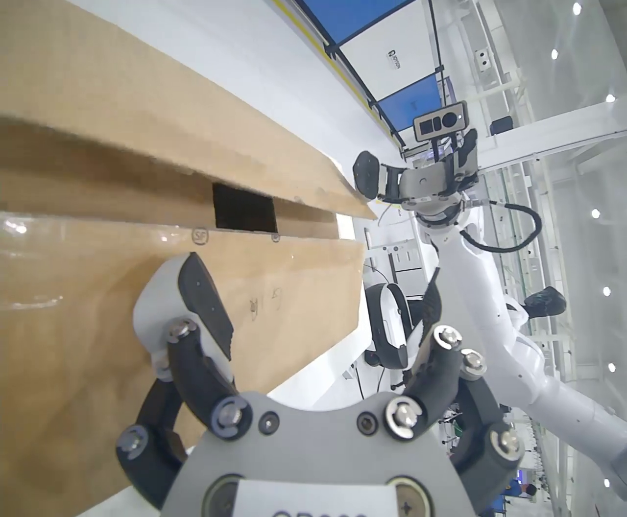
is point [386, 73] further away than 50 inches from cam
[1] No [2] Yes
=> [2]
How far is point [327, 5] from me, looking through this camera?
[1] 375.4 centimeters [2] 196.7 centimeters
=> [2]
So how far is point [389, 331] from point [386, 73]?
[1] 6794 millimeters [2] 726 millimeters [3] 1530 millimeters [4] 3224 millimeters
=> [4]
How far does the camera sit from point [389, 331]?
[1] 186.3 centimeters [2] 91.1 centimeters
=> [1]
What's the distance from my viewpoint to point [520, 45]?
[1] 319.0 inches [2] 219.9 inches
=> [2]
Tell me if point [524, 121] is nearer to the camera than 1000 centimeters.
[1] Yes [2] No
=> [1]
